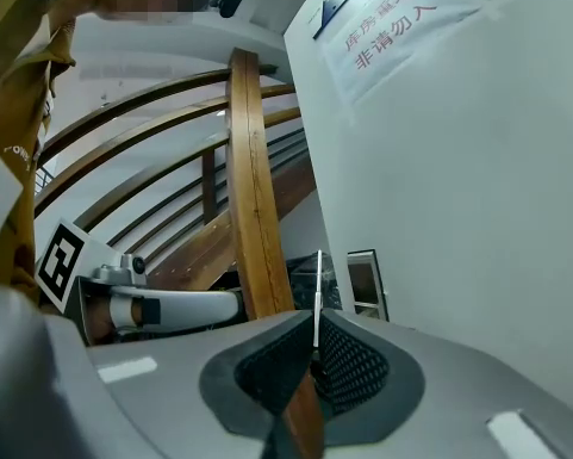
(1) From where this photo was taken, how far away is the lock plate at pixel [366, 281]?
A. 30.7 cm
B. 6.8 cm
C. 14.5 cm
Solution: A
(2) Which is further off, the spot at [217, 210] or the spot at [386, 159]?
A. the spot at [386, 159]
B. the spot at [217, 210]
Solution: B
(3) The spot at [240, 310] or the spot at [185, 277], farther from camera?
A. the spot at [185, 277]
B. the spot at [240, 310]
Solution: A
(4) closer to camera: the spot at [427, 210] or the spot at [349, 68]?
A. the spot at [349, 68]
B. the spot at [427, 210]
Solution: B
(5) Estimate how far from the lens the spot at [245, 134] is.
A. 35.3 cm
B. 72.1 cm
C. 147.4 cm
D. 301.4 cm
Solution: B
